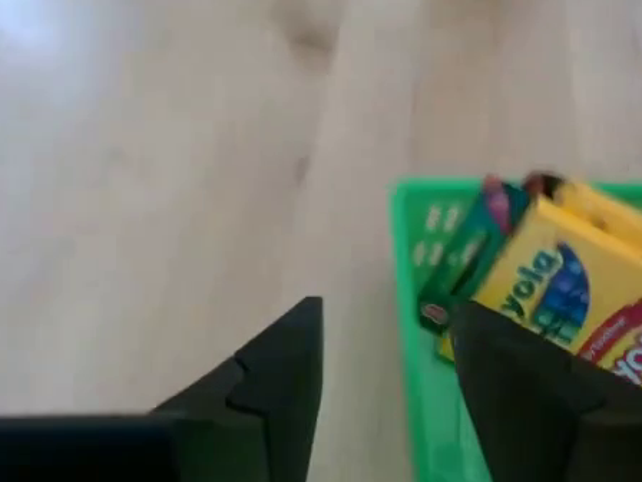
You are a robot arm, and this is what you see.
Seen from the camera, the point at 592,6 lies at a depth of 30 cm.
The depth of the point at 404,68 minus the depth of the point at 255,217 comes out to 5 cm.
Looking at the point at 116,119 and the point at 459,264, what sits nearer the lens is the point at 459,264.
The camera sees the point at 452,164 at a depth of 24 cm.
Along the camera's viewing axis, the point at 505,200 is 16 cm out.
